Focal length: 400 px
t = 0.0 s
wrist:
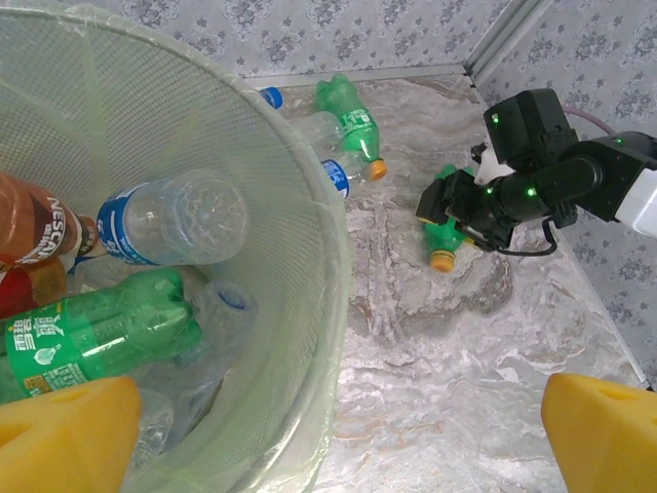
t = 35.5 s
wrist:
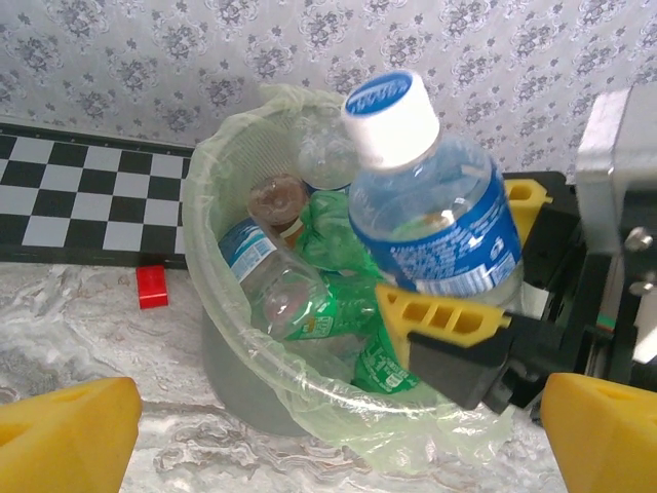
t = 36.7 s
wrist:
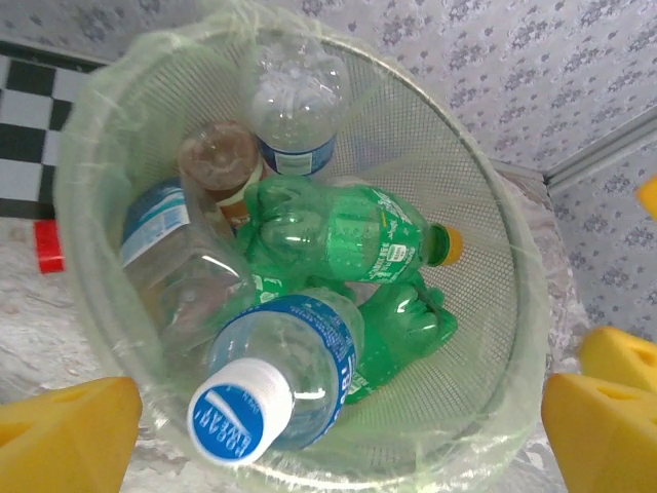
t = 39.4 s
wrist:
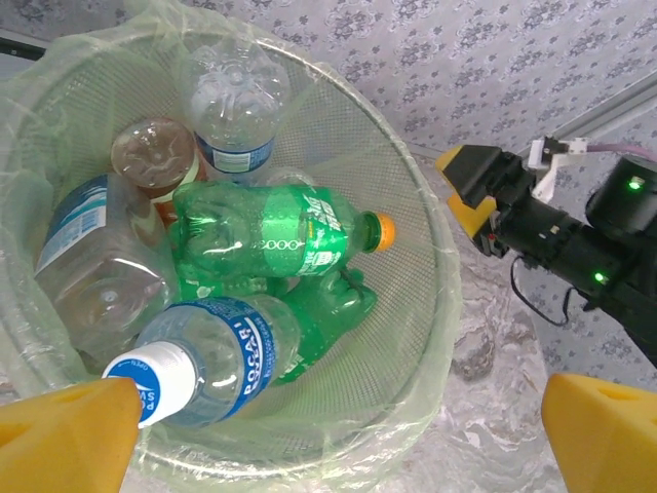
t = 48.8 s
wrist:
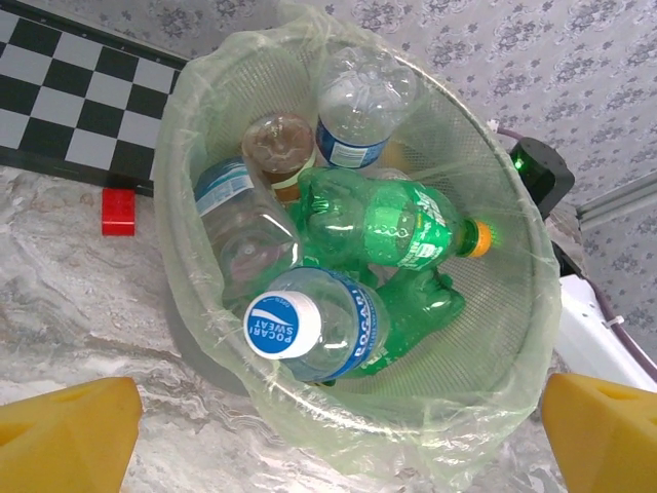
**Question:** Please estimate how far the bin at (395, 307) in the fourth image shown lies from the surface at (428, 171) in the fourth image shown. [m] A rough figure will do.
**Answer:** 0.53 m

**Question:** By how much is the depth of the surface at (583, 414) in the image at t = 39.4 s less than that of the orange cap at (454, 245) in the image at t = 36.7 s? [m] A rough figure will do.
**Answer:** 0.21 m

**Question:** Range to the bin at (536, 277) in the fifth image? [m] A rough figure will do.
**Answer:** 0.28 m

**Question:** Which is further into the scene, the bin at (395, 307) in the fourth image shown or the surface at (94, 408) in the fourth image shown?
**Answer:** The bin at (395, 307) in the fourth image shown

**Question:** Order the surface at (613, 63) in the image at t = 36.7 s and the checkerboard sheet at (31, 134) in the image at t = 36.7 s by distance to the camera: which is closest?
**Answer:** The checkerboard sheet at (31, 134) in the image at t = 36.7 s

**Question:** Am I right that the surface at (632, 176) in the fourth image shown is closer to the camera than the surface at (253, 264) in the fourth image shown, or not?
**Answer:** No

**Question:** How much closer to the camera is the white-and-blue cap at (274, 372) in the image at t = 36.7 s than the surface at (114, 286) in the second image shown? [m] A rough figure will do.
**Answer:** 0.34 m

